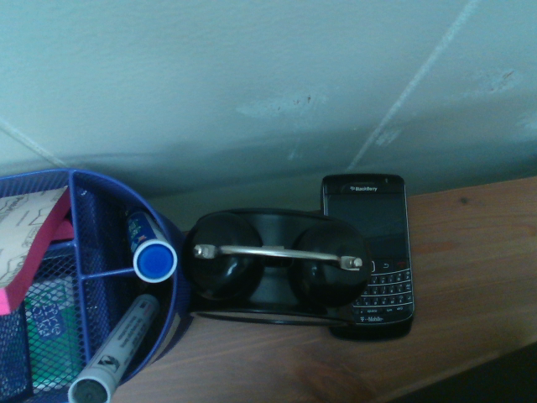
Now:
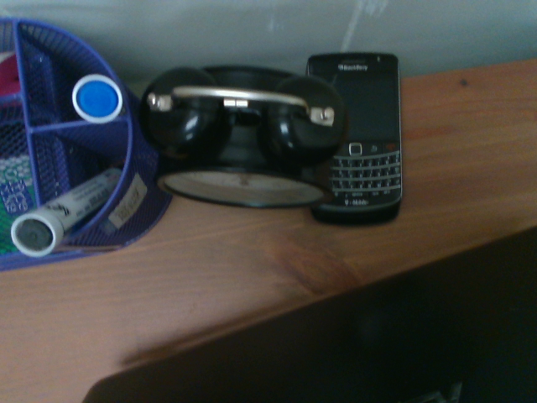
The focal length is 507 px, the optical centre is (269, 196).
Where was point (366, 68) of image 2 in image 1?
[375, 189]
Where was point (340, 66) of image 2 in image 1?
[352, 188]
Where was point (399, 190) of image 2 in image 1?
[411, 306]
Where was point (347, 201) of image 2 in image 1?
[363, 318]
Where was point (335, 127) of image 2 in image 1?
[361, 271]
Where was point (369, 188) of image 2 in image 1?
[383, 305]
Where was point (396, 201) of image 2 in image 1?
[409, 317]
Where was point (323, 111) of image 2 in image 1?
[352, 261]
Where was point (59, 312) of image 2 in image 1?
out of view
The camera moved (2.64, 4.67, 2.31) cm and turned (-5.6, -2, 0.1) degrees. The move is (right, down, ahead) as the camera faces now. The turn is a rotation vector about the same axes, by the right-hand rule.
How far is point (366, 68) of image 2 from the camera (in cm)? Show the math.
In image 1: (375, 189)
Lens distortion: small
With the camera's turn undone = (375, 189) rotated by (5.6, 2, -0.1) degrees = (394, 139)
Parallax in y = 139 − 68 = 71 px
Pixels from centre = 139 − 196 = -57 px
Depth = (focal length × move down − pixels from centre × move ahead) ÷ parallax = (507 × 4.67 − (-57) × 2.31) ÷ 71 = (2367.69 − (-131.67)) ÷ 71 = 2499.36 ÷ 71 = 35.2 cm
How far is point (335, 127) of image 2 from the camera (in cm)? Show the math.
In image 1: (361, 271)
Lens distortion: small
With the camera's turn undone = (361, 271) rotated by (5.6, 2, -0.1) degrees = (379, 221)
Parallax in y = 221 − 127 = 94 px
Pixels from centre = 221 − 196 = 25 px
Depth = (focal length × move down − pixels from centre × move ahead) ÷ parallax = (507 × 4.67 − 25 × 2.31) ÷ 94 = (2367.69 − 57.75) ÷ 94 = 2309.94 ÷ 94 = 24.6 cm
